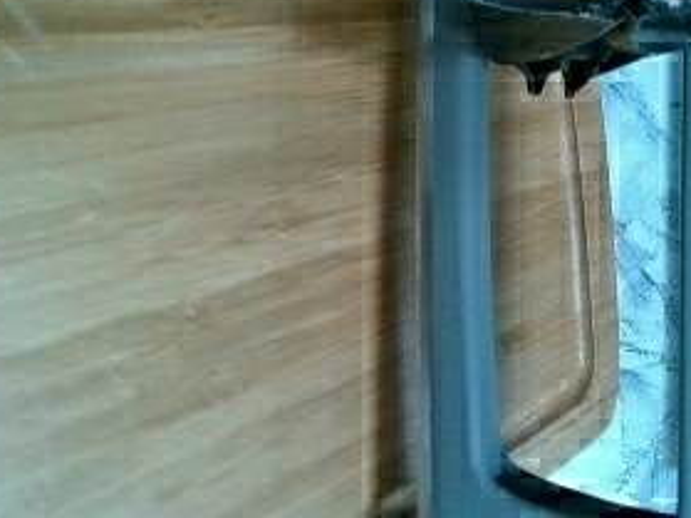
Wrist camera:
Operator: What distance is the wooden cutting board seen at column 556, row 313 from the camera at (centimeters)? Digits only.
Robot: 23.1
